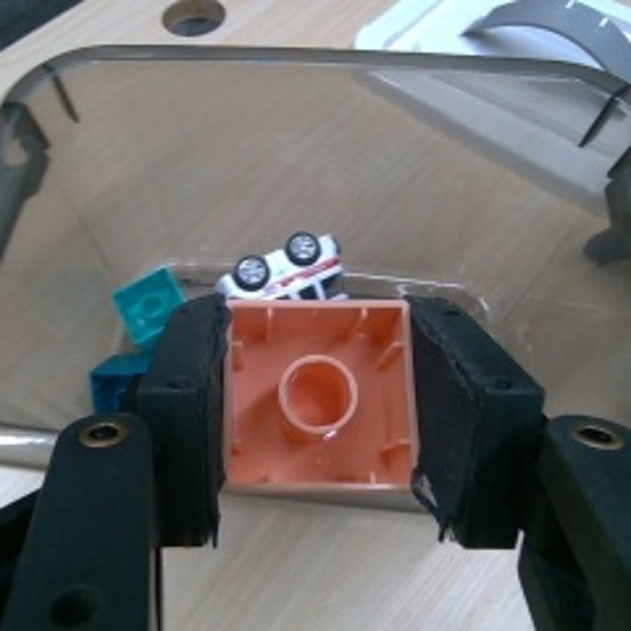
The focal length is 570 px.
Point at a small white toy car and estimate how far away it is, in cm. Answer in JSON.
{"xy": [298, 272], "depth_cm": 27.2}
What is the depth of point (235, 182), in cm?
28.0
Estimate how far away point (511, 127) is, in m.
0.224
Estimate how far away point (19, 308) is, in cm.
21.8
